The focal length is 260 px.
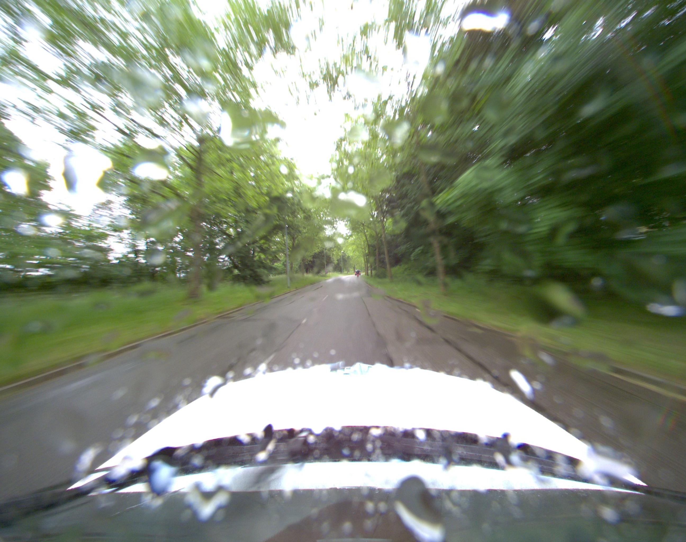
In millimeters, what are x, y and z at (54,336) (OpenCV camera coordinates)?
(-7172, 1626, 6283)

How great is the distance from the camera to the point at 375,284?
2376 cm

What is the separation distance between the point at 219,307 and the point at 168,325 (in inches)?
142

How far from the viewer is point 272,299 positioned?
53.9 feet

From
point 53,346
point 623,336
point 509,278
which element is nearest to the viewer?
point 623,336

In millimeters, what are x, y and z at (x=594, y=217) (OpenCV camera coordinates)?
(7466, -1540, 7774)

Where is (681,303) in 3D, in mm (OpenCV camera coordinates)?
(6710, 682, 5164)

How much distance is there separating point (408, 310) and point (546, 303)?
429cm

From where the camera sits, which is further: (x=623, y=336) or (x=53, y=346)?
(x=53, y=346)

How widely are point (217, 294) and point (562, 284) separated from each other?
17.0 m

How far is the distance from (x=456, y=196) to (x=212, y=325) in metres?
8.18

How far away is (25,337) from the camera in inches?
249

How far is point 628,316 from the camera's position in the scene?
16.3ft

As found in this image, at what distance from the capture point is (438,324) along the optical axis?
23.7 feet

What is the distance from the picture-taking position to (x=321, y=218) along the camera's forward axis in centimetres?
3498

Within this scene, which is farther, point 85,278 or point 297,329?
point 85,278

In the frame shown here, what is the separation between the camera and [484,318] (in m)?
6.50

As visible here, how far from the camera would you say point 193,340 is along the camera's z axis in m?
6.48

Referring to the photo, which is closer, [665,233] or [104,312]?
[665,233]

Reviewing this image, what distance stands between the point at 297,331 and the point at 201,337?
2.50m

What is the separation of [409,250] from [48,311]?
17.8 metres

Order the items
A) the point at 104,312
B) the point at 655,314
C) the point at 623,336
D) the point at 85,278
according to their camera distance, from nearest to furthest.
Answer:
1. the point at 623,336
2. the point at 655,314
3. the point at 104,312
4. the point at 85,278

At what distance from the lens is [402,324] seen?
7.38 m
